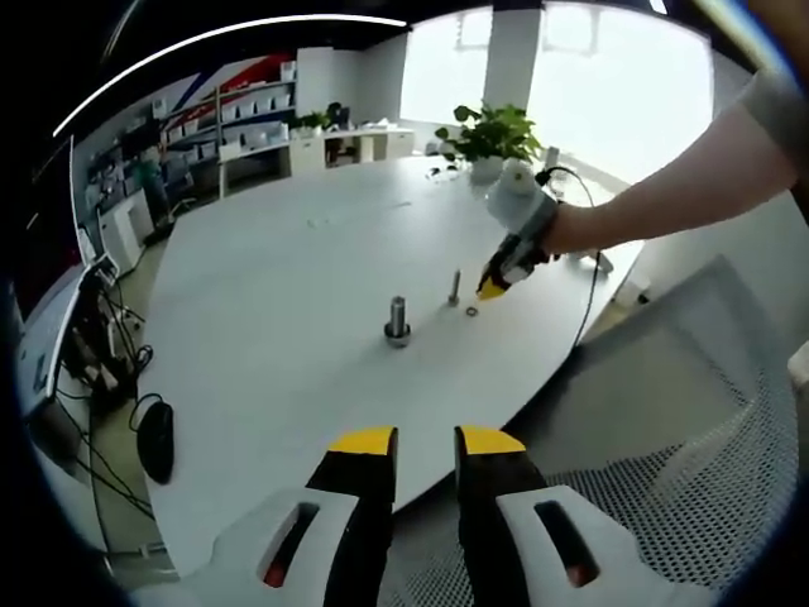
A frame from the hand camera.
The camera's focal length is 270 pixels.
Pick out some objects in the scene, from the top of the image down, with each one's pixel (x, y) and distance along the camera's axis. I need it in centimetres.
1. green potted plant: [312, 124], 259.8 cm
2. green potted plant: [488, 137], 83.0 cm
3. white cabinet: [396, 144], 286.4 cm
4. white cabinet: [367, 144], 317.3 cm
5. white cabinet: [305, 154], 243.5 cm
6. large metal bolt: [397, 331], 33.3 cm
7. small metal nut: [397, 342], 33.8 cm

